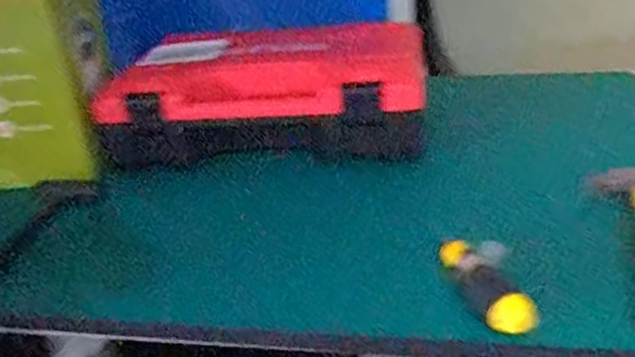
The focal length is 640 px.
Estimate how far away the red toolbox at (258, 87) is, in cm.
73.7
